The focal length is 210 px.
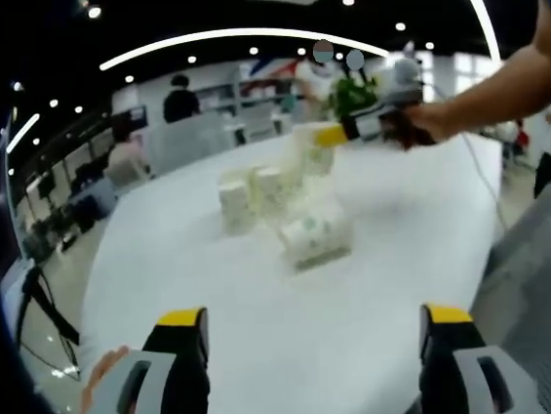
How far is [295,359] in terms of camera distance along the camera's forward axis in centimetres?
15.8

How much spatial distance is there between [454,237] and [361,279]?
0.618 feet

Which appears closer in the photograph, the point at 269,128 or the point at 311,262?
the point at 311,262

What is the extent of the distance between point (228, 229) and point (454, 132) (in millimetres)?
427

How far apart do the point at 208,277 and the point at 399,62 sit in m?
0.417

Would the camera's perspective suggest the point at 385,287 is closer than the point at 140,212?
Yes

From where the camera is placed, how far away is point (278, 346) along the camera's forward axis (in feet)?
0.576

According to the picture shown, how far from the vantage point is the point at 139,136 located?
7.714 feet

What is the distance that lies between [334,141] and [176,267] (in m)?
0.324

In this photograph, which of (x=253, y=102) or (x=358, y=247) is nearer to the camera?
(x=358, y=247)

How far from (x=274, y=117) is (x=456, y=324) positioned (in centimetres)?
336.8

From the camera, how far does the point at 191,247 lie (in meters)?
0.362

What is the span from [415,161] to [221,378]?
29.18 inches

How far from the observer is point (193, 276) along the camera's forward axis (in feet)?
0.954

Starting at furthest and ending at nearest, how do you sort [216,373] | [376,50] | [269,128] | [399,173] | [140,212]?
[376,50]
[269,128]
[140,212]
[399,173]
[216,373]

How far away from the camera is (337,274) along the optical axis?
245 mm

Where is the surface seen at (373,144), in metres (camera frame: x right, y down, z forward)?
(0.425, -0.286, 0.815)

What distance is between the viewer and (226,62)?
431.8cm

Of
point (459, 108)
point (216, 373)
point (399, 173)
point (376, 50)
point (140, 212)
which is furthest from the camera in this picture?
point (376, 50)

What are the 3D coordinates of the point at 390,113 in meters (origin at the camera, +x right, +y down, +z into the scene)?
(0.156, -0.135, 0.239)

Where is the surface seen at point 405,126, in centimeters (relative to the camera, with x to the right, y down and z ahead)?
(18.7, -12.5, 24.9)

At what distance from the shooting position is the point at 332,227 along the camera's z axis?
0.851 ft

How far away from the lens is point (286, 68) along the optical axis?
5.065 metres
